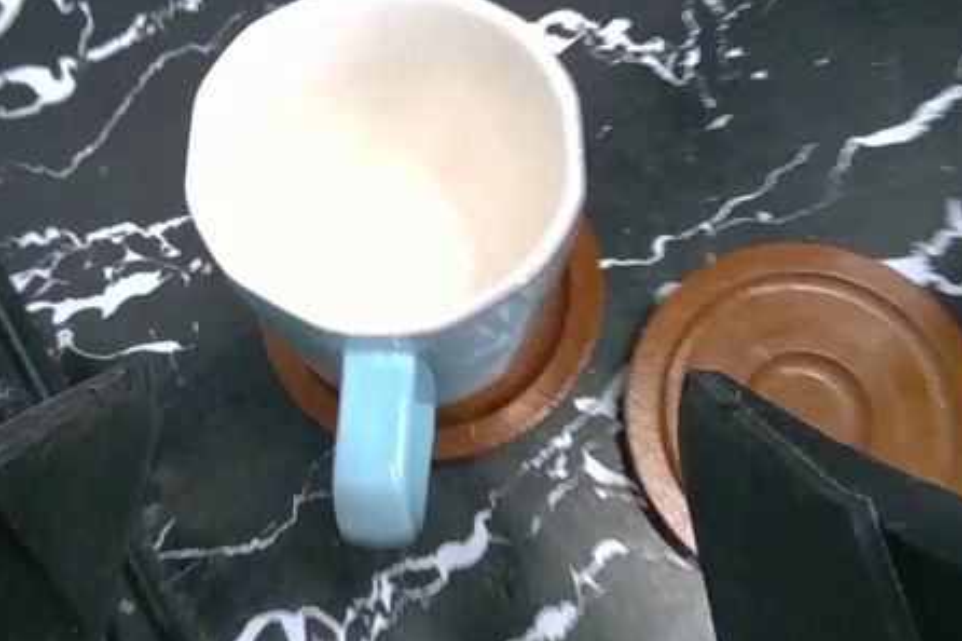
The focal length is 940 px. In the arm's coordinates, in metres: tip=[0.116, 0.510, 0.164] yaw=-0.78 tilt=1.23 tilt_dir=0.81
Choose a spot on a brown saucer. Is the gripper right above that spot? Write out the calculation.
Brown saucer: pixel (796, 318)
Going straight down, the gripper lands at: (435, 445)
Offset right in the image: about 0.106 m
Offset up in the image: about 0.052 m
Image right, in the arm's axes = (cos(yaw), sin(yaw)) = (cos(-0.78), sin(-0.78)) = (0.711, -0.703)
Image up, in the arm's axes = (-sin(yaw), cos(yaw)) = (0.703, 0.711)
Move = offset right * image right + offset up * image up = 0.106 * (0.711, -0.703) + 0.052 * (0.703, 0.711) = (0.112, -0.038) m
Goal = tip + move = (0.116, 0.510) + (0.112, -0.038) = (0.228, 0.472) m
Distance to move = sqrt(0.112^2 + (-0.038)^2) = 0.118 m
Lined up (within 0.02 m)? 0.118 >= 0.02, so no
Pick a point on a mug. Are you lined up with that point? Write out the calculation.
Mug: pixel (385, 162)
Going straight down, the gripper lands at: (435, 445)
Offset right in the image: about -0.008 m
Offset up in the image: about 0.054 m
Image right, in the arm's axes = (cos(yaw), sin(yaw)) = (cos(-0.78), sin(-0.78)) = (0.711, -0.703)
Image up, in the arm's axes = (-sin(yaw), cos(yaw)) = (0.703, 0.711)
Move = offset right * image right + offset up * image up = -0.008 * (0.711, -0.703) + 0.054 * (0.703, 0.711) = (0.032, 0.044) m
Goal = tip + move = (0.116, 0.510) + (0.032, 0.044) = (0.148, 0.554) m
Distance to move = sqrt(0.032^2 + 0.044^2) = 0.054 m
Lined up (within 0.02 m)? 0.054 >= 0.02, so no
